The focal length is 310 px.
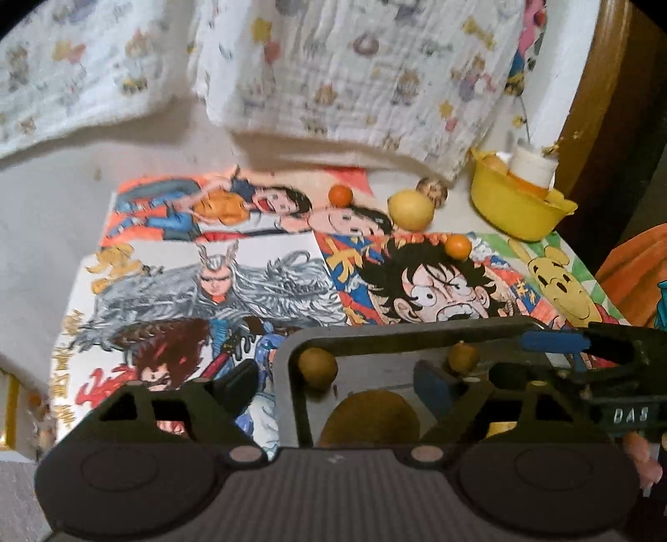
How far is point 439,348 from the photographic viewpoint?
0.879ft

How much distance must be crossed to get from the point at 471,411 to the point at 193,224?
333mm

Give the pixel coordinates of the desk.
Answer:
(50, 217)

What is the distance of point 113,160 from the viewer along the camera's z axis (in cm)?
31.4

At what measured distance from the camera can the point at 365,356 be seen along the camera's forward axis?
0.807 feet

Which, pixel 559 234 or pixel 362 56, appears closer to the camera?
pixel 362 56

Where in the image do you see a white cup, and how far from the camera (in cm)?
(534, 165), 39.4 cm

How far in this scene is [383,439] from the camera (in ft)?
0.499

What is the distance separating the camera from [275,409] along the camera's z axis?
0.186m

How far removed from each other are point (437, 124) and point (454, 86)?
71 millimetres

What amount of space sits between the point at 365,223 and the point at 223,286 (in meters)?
0.210

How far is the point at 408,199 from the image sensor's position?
38.1 cm

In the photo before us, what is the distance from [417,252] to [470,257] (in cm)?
8.9

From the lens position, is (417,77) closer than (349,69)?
No

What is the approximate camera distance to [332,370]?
0.702 feet

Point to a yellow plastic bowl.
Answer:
[513, 204]

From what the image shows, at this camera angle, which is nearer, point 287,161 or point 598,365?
point 598,365

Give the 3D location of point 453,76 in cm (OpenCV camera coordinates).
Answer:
(17.5, -32.0, 36.0)

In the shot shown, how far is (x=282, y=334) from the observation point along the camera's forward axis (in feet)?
0.790

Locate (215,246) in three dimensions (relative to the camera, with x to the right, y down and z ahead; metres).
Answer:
(-0.127, -0.044, 0.302)
